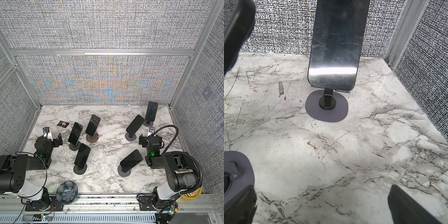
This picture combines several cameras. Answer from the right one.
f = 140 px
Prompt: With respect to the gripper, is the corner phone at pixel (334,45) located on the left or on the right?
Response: Right.

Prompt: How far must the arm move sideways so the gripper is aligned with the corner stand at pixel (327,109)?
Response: Right 0.4 cm.

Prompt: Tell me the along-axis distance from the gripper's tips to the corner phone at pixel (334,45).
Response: 15.3 cm.

